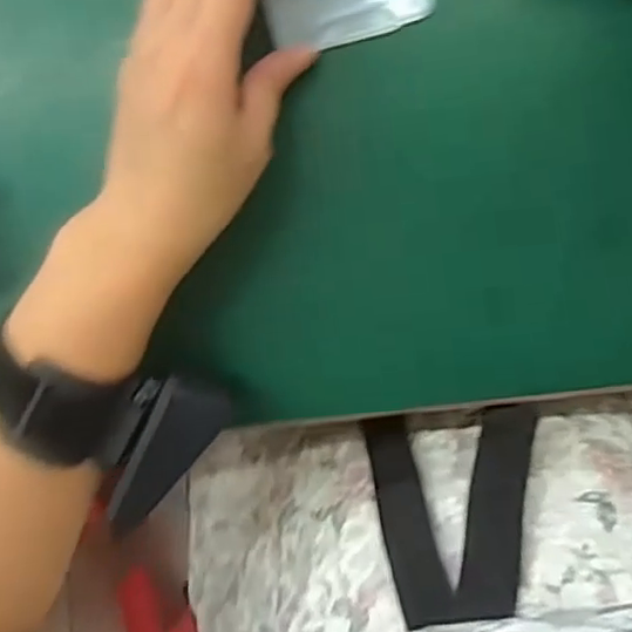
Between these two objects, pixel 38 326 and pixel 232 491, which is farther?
pixel 232 491

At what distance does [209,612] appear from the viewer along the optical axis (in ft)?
1.514

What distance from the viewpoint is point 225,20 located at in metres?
0.241

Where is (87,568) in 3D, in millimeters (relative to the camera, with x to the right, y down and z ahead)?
(-332, 348, 1093)

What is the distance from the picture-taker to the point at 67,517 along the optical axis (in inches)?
12.37

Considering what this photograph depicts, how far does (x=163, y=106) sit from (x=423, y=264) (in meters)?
0.263

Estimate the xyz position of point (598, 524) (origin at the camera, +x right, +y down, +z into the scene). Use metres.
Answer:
(0.122, 0.085, 0.326)

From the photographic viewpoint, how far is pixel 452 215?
46.1cm

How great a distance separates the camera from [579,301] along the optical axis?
44.4cm

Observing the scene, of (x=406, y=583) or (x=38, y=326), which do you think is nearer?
(x=38, y=326)

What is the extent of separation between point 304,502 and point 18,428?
0.172 metres

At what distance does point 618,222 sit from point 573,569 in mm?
208

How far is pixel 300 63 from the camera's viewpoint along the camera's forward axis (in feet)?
0.933

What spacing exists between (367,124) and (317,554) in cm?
25.6

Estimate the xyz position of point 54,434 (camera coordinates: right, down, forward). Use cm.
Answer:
(-9.7, 4.1, 27.0)

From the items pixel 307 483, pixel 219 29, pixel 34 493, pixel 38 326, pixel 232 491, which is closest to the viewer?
pixel 219 29

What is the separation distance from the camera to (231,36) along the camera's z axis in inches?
9.57

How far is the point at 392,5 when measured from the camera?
28.7 centimetres

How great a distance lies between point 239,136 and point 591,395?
234 mm

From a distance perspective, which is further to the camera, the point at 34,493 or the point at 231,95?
the point at 34,493

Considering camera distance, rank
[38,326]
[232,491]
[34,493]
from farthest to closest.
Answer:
[232,491] > [34,493] > [38,326]

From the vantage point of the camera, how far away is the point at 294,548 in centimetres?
38.4

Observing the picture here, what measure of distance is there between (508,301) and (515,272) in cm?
2.0
